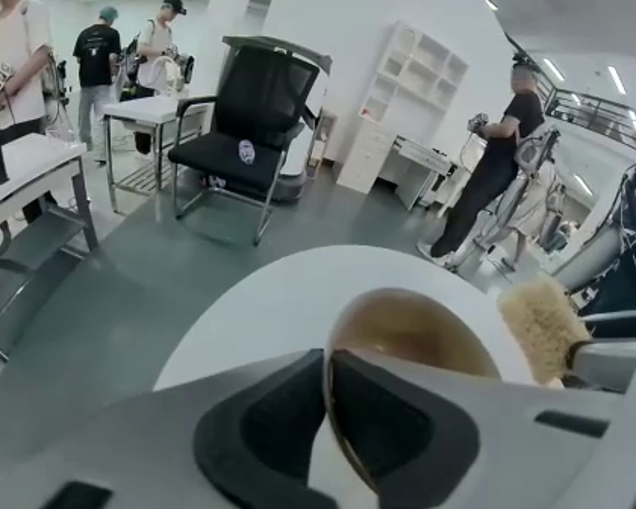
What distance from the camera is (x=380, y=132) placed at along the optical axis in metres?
2.108

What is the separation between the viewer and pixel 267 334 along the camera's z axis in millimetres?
179

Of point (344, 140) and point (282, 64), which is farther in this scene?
point (344, 140)

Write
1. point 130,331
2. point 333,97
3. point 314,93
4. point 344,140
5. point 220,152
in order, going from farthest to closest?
point 344,140 → point 333,97 → point 314,93 → point 220,152 → point 130,331

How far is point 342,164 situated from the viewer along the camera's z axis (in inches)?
100.66

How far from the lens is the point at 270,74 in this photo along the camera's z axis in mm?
1049

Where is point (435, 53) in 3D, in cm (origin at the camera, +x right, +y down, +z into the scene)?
(133.7, -230.2, 187.8)

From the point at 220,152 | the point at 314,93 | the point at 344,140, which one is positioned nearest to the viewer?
the point at 220,152

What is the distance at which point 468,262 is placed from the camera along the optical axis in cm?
215.2

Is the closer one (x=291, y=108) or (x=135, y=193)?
(x=291, y=108)

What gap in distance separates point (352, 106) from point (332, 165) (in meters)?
0.806

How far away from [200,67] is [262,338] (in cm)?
211.1

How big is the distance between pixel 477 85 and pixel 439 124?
2.693ft

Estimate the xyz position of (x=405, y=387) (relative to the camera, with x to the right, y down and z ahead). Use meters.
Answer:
(0.031, 0.048, 0.073)

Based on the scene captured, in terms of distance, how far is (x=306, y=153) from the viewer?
5.190 feet

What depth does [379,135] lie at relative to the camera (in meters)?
2.128

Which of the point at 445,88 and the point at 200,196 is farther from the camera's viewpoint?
the point at 445,88

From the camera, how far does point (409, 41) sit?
5.906ft

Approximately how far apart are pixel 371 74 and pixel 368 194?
4.701 feet

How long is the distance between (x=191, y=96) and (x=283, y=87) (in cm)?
100.9

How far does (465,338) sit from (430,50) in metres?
3.162

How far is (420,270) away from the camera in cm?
32.9

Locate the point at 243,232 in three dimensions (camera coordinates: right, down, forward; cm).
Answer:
(-45.6, -13.1, 134.9)
